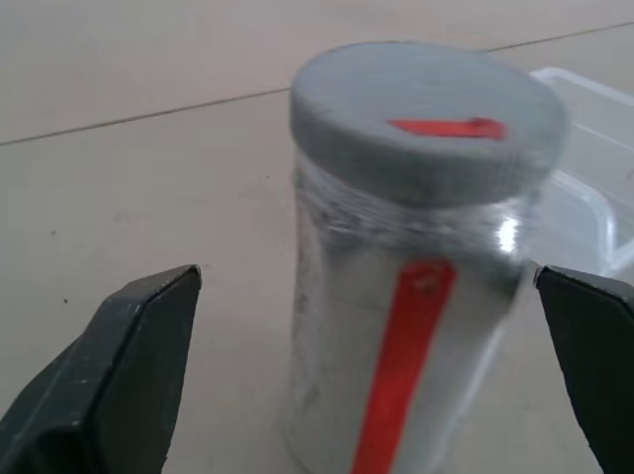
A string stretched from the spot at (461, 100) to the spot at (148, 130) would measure 0.249 metres.
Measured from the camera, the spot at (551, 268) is 0.097 metres away.
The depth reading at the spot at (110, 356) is 0.066 metres.
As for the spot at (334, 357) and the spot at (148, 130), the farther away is the spot at (148, 130).
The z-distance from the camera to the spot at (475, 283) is 0.090 metres.
